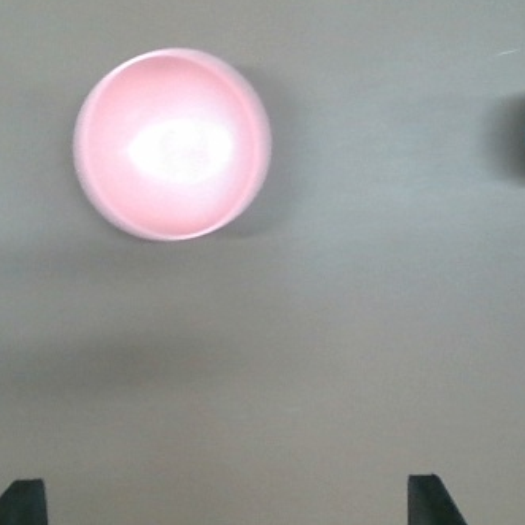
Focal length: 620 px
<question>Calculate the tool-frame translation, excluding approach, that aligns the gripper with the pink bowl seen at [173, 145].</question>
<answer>Left: 6.2 centimetres and up: 11.3 centimetres.</answer>
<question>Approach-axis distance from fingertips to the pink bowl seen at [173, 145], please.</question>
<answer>33.6 centimetres.</answer>
